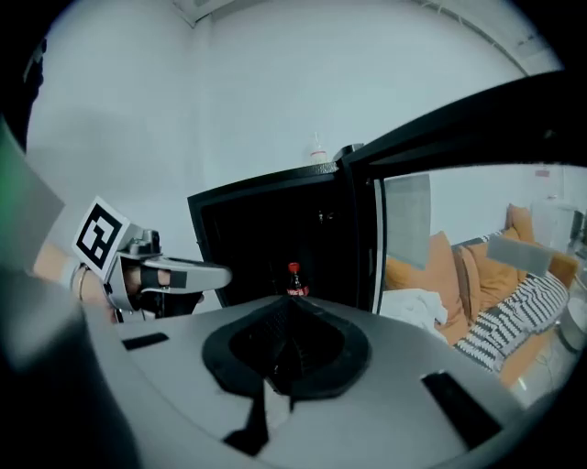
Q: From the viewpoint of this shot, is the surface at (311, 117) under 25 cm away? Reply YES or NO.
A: NO
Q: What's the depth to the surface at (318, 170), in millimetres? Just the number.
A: 239
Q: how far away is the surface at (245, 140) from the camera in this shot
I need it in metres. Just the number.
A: 0.54
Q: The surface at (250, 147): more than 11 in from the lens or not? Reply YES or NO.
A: YES
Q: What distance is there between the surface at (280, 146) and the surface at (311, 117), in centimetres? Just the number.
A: 19
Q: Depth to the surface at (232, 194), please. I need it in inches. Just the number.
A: 11
